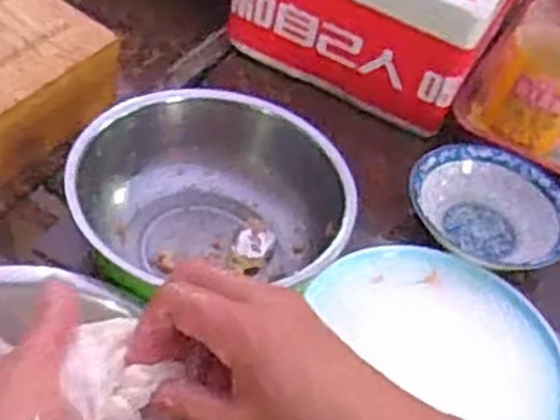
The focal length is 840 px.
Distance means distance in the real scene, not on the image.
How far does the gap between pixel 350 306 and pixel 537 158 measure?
0.322 m

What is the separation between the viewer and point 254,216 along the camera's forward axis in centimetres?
90.1

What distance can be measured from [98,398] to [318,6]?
750mm

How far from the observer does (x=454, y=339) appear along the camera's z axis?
0.852 metres

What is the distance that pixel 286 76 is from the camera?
1.081 m

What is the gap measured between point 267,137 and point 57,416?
549mm

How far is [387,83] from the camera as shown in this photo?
103.1 centimetres

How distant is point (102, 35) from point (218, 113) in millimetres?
157

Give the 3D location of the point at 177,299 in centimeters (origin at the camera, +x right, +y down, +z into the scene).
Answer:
(-4.3, 3.8, 34.8)

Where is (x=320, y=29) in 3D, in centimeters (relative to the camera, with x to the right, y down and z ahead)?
(4.5, -21.4, 103.3)

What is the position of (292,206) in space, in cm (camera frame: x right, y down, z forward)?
(1.1, -0.2, 87.1)

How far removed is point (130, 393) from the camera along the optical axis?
359 millimetres

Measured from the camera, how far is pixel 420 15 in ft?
3.181

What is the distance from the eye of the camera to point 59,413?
1.121 feet

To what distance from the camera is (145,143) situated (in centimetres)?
87.4

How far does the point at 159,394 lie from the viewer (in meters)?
0.358

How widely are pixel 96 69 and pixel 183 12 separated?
352 millimetres
